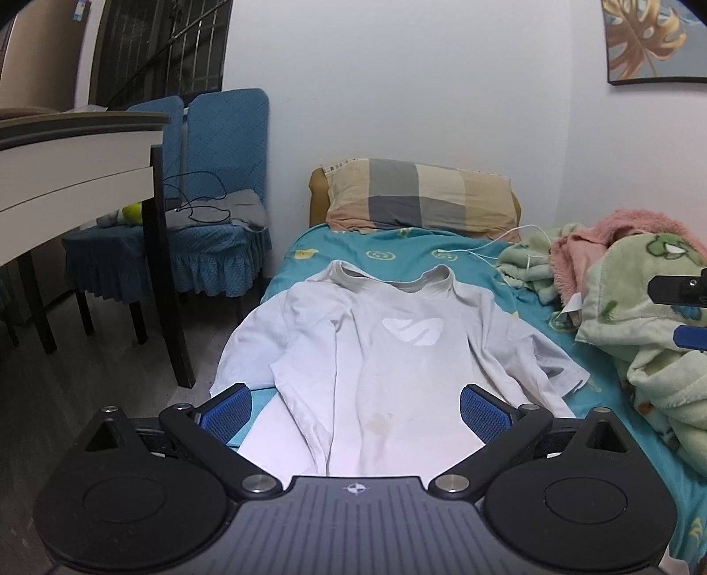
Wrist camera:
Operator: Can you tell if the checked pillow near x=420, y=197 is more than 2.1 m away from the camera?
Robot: no
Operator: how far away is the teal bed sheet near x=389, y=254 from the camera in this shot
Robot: The teal bed sheet near x=389, y=254 appears at a camera distance of 0.849 m.
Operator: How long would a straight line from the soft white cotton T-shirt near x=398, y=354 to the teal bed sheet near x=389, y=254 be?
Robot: The straight-line distance between the soft white cotton T-shirt near x=398, y=354 and the teal bed sheet near x=389, y=254 is 0.456 m.
